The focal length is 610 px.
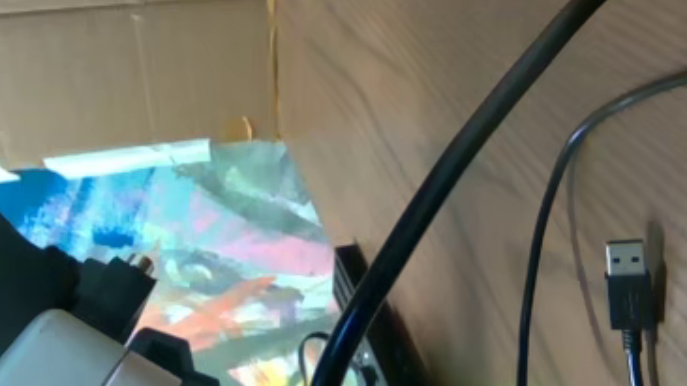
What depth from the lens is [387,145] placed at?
1.526 ft

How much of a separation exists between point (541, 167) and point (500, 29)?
0.07m

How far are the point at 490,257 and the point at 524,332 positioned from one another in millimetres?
48

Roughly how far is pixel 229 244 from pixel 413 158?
2.103 ft

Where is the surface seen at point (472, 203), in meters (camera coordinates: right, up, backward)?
(0.071, -0.006, -0.346)

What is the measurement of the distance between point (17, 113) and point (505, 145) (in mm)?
698

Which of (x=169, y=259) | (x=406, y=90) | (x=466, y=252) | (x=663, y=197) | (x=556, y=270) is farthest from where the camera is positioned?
(x=169, y=259)

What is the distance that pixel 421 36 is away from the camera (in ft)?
1.26

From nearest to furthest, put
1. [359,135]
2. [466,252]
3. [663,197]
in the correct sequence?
[663,197] < [466,252] < [359,135]

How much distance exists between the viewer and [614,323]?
22.5 cm

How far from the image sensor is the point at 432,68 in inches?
14.67

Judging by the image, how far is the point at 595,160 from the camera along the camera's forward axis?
243 mm

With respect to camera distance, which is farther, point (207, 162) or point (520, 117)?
point (207, 162)

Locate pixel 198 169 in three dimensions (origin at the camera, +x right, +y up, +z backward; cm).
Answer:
(-22.0, 3.5, -91.0)

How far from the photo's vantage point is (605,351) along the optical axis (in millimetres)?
250

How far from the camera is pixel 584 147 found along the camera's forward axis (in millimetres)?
249

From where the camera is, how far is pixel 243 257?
1028 millimetres

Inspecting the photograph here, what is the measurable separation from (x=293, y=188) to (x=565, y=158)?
0.74 m

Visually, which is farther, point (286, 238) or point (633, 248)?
point (286, 238)

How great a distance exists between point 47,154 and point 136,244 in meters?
0.20

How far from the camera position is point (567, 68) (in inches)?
9.98

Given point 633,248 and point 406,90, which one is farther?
point 406,90

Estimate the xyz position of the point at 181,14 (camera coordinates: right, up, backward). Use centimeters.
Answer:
(-20.7, 22.8, -77.4)
